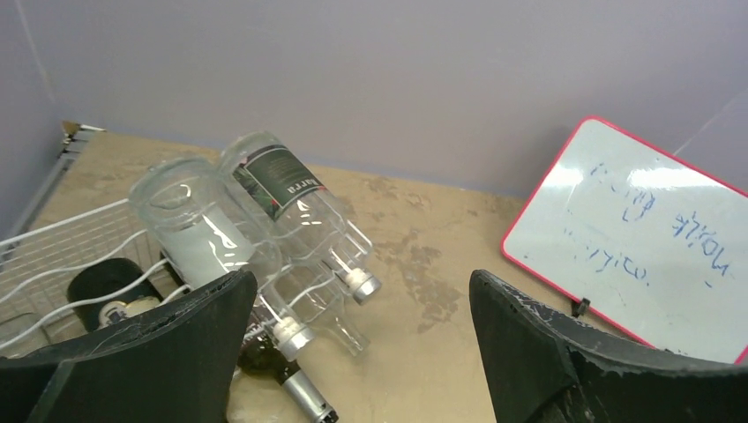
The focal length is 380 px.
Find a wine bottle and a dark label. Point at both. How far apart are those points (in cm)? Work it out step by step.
Wine bottle: at (110, 275), depth ≈ 41.0 cm
Dark label: at (271, 174), depth ≈ 41.1 cm
Difference across the image ≈ 20.8 cm
Depth difference = 41.1 - 41.0 = 0.1 cm
Straight-line distance = sqrt(difference across the image^2 + depth difference^2) = sqrt(20.8^2 + 0.1^2) = 20.8 cm
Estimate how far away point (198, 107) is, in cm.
63.4
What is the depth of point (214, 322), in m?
0.113
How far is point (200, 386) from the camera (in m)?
0.104
